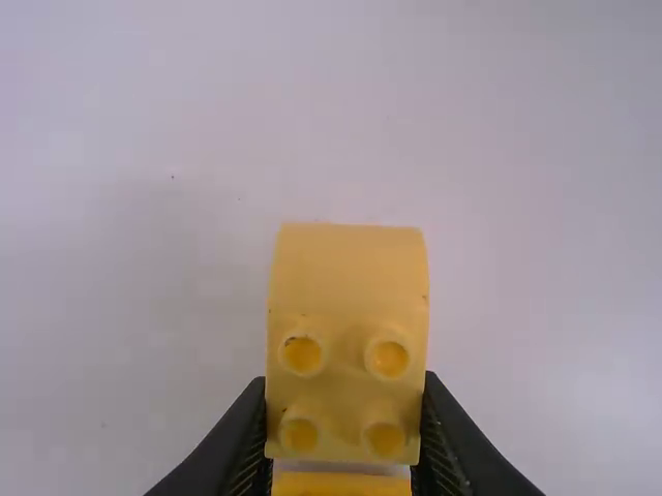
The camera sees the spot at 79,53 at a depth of 5.8 inches.
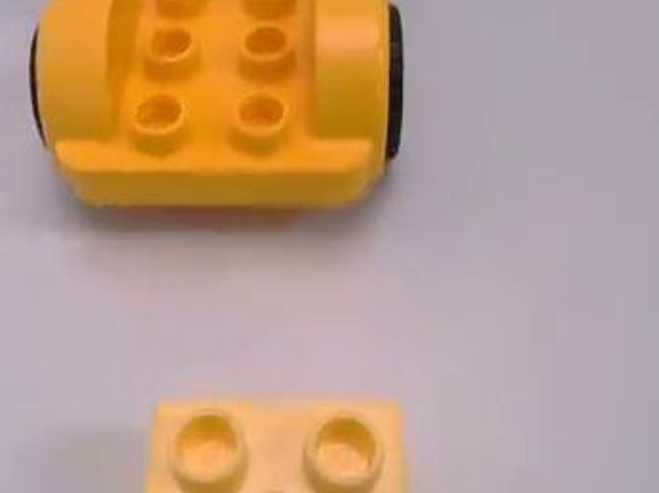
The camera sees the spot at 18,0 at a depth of 6.6 inches.
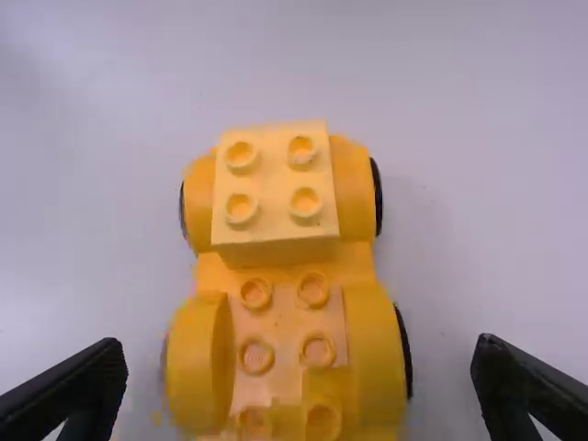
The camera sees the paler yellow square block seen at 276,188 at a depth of 3.7 inches.
